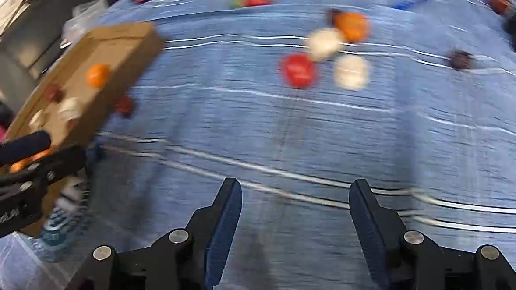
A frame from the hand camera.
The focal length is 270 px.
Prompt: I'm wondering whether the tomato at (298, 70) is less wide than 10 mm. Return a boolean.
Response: False

